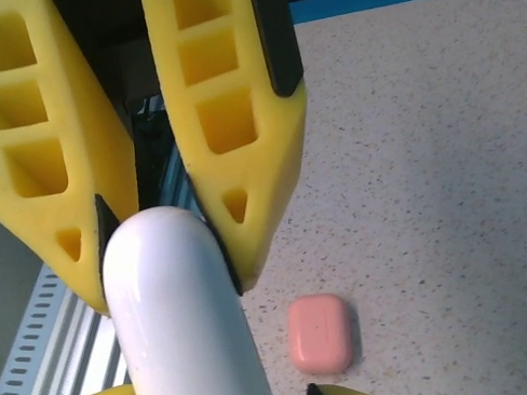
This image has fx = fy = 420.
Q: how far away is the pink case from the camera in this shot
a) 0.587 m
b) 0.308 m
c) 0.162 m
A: b
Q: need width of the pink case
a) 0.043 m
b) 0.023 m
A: a
